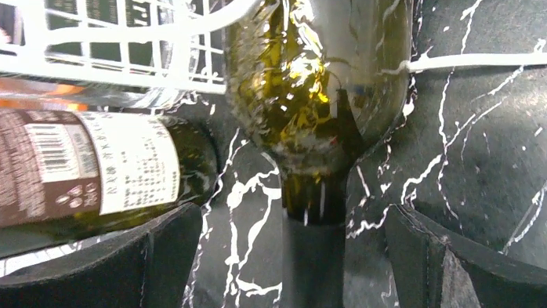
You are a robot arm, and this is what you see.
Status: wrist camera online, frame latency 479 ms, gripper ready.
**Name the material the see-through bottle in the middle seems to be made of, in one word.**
Glass

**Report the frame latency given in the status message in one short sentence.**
The frame latency is 479 ms.

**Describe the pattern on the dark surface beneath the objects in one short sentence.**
It has irregular white veins like those in marble.

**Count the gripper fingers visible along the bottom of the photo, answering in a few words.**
Two gripper fingers

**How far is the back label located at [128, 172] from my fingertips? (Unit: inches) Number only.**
3.9

